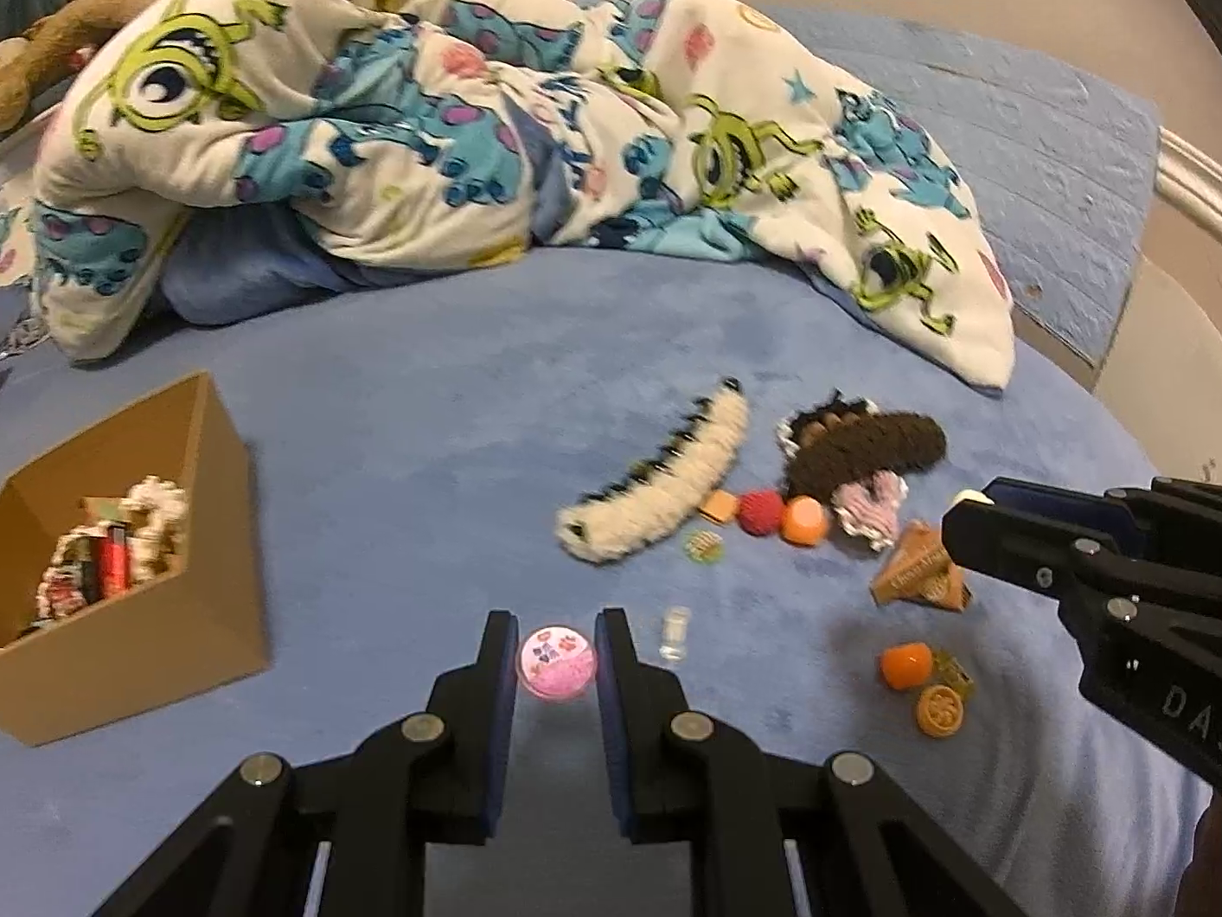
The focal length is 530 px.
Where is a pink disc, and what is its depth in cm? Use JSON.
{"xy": [556, 662], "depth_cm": 11.4}
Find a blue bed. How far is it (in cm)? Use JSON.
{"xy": [399, 445], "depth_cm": 33.4}
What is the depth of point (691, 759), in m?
0.073
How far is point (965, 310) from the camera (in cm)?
35.3
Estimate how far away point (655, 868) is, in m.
0.155
